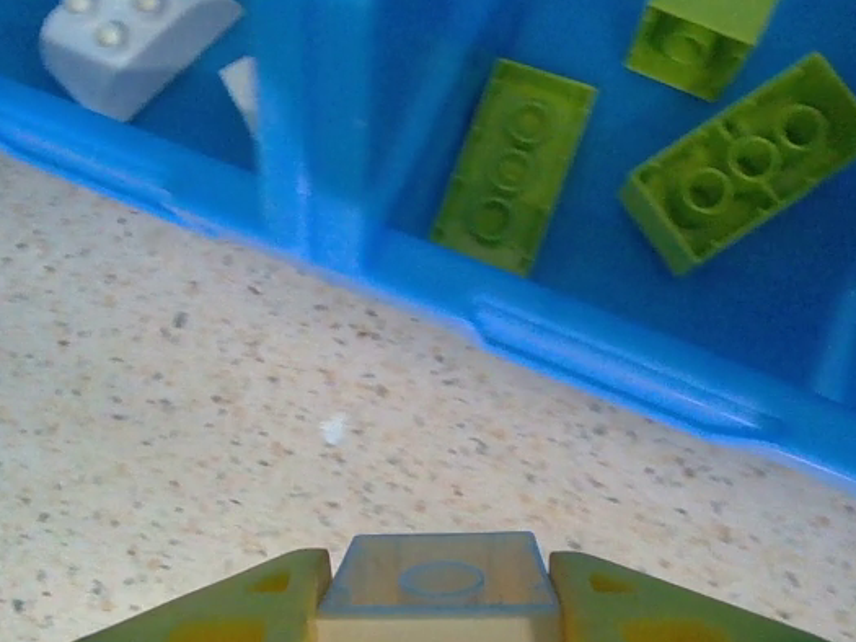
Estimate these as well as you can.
Input: Does the long lime green lego seen at (801, 127) measure over 2 cm across?
[a] No [b] Yes
Output: b
Input: Which way across the photo must the long lime green lego seen at (801, 127) be dragged so that it reaches the white lego seen at (124, 33)? Choose right or left.
[a] left [b] right
Output: a
